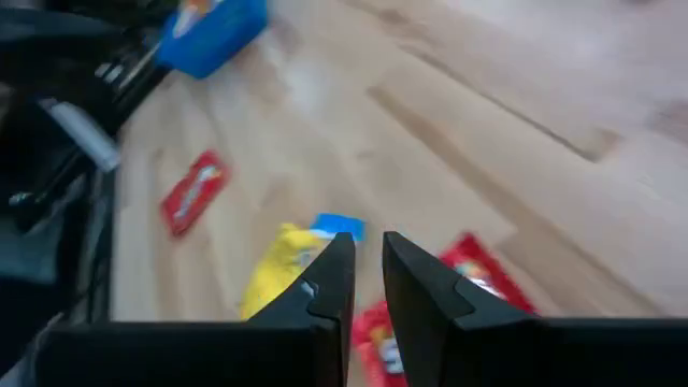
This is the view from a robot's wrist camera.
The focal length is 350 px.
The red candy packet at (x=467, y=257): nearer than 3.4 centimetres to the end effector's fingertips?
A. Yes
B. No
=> B.
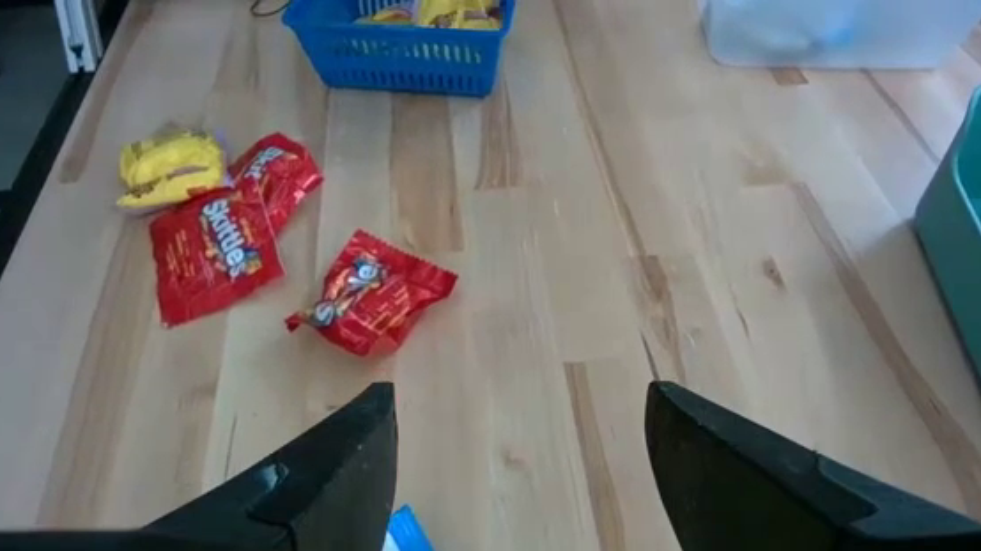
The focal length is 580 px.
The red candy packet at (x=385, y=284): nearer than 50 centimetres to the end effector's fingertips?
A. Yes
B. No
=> A.
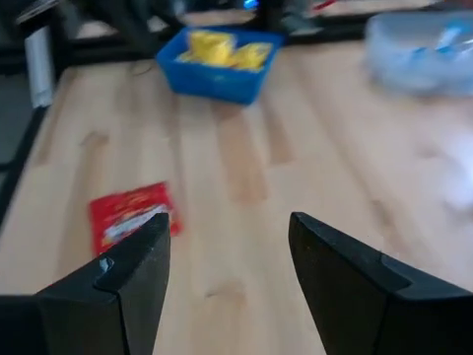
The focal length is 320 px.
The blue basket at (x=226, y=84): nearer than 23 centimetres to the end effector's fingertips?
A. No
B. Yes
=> A.
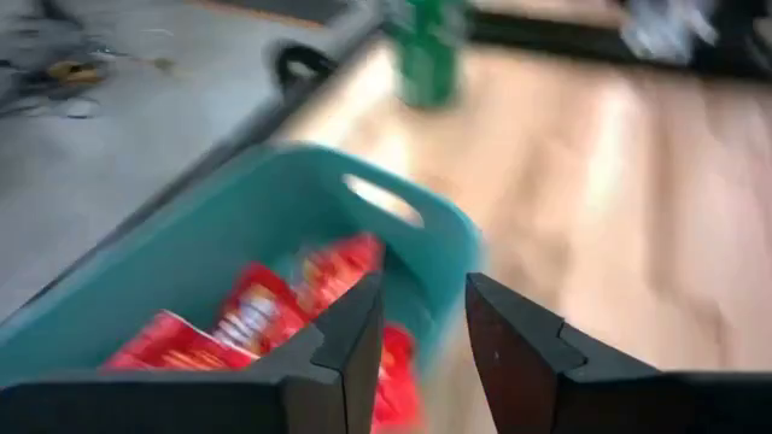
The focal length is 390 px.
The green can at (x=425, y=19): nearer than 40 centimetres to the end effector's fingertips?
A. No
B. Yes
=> B.
